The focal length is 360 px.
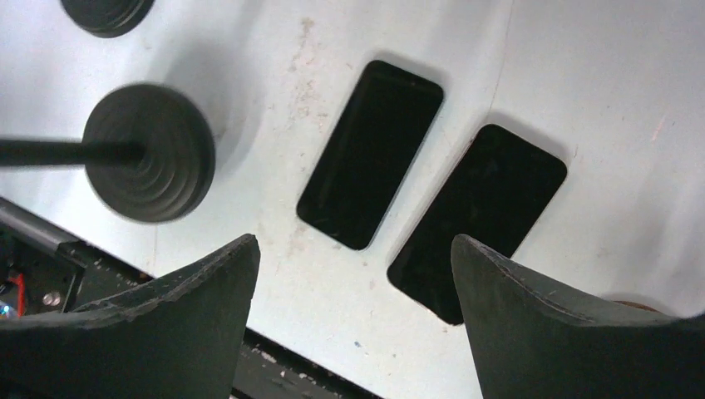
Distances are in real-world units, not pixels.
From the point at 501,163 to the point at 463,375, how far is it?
0.16 meters

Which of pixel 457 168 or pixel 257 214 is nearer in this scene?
pixel 457 168

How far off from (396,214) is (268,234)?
0.11 meters

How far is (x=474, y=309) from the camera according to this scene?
0.12 metres

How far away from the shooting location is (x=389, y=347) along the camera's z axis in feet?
0.93

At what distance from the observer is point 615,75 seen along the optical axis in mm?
256

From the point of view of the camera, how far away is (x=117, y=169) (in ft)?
0.94

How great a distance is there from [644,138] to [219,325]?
0.29m

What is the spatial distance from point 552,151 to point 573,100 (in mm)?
40

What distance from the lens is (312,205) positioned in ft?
0.98

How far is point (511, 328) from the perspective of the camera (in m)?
0.09

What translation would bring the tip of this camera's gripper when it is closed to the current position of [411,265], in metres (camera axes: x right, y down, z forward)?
(0.044, 0.033, 0.129)

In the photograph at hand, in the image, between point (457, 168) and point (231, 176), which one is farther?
point (231, 176)

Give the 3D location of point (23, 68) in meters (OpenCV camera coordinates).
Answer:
(-0.365, -0.145, 0.390)

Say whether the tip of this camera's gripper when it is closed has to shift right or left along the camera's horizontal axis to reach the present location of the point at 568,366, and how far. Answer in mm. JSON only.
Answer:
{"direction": "right", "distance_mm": 41}

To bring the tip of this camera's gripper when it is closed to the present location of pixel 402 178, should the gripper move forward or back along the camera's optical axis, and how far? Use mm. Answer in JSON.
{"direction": "forward", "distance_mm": 134}

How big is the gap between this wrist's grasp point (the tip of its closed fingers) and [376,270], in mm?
147

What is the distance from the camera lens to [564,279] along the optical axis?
258 millimetres

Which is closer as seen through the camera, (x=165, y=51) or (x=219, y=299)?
(x=219, y=299)

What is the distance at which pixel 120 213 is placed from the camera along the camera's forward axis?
0.29 m

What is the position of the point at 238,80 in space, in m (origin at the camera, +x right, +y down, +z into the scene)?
(-0.108, -0.110, 0.327)

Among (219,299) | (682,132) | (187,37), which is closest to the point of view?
(219,299)

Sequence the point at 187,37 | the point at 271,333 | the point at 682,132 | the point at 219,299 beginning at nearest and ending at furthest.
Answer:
the point at 219,299 → the point at 682,132 → the point at 271,333 → the point at 187,37

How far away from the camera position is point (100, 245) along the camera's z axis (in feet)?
1.17

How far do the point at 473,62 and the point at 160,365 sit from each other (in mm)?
282

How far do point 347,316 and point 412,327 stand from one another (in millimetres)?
53

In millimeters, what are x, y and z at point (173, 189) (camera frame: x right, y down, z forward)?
(-144, -8, 282)
